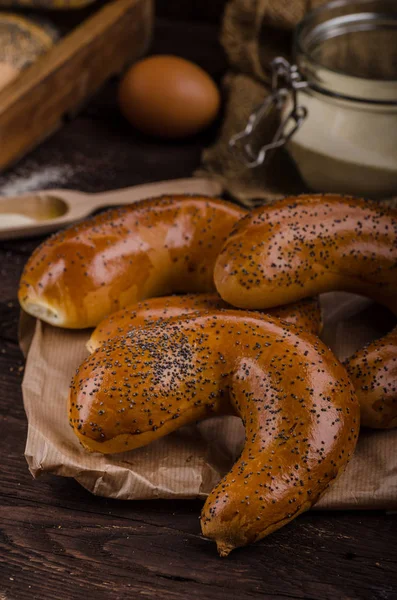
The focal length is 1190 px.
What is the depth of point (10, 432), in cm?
51.2
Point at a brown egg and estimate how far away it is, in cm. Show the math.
Position in the image: (168, 97)
Edge pixels: (119, 89), (219, 104)
Size in the image = sqrt((219 - 119)**2 + (104 - 89)**2) = 101 px
Real size ~ 6.0 cm
Distance from the camera = focal length * real size / size in the image = 1190 * 6.0 / 101 = 70.7 cm
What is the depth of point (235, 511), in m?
0.446
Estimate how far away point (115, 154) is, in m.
0.702
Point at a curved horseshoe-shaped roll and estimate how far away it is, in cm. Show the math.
Position in the image: (219, 384)
Edge pixels: (83, 362), (351, 452)
Size in the image = sqrt((351 - 83)**2 + (452 - 362)**2) = 283 px
Real size ~ 11.2 cm
Distance from the camera = focal length * real size / size in the image = 1190 * 11.2 / 283 = 47.1 cm
